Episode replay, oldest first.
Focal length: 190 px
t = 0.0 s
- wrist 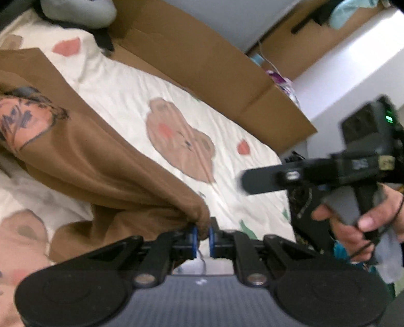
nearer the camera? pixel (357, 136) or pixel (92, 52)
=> pixel (357, 136)
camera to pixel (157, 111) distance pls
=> 41 cm
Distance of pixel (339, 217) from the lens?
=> 14 cm
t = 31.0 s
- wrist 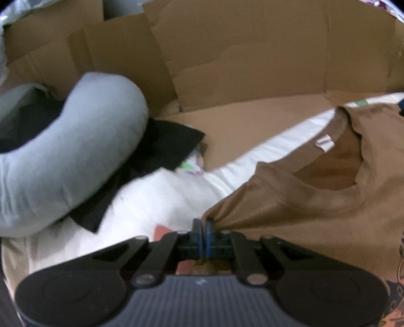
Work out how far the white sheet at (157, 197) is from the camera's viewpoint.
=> 15 cm
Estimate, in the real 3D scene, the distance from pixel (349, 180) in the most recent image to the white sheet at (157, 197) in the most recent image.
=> 21 cm
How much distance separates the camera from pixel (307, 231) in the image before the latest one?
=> 46 cm
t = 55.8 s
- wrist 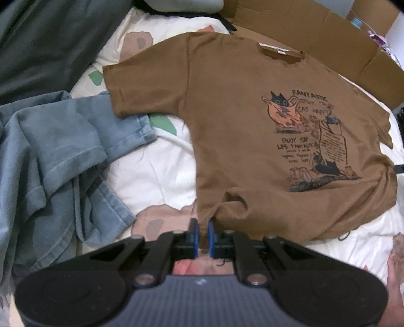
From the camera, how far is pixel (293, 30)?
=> 48 cm
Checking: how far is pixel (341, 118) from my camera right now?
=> 38 cm
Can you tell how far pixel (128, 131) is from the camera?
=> 28 cm
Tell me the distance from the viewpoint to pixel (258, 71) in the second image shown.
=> 29 cm
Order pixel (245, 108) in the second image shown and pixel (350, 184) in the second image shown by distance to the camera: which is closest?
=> pixel (350, 184) in the second image shown
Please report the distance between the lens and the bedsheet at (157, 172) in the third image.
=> 27 cm
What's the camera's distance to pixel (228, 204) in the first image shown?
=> 39 cm
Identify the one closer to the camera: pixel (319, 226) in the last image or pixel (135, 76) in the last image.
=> pixel (319, 226) in the last image
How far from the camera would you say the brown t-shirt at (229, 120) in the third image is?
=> 32 cm
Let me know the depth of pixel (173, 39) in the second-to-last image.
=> 24 cm
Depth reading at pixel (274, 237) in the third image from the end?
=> 8 cm
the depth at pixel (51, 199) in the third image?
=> 17 cm
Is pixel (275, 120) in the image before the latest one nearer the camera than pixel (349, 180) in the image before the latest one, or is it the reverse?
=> pixel (349, 180) in the image before the latest one
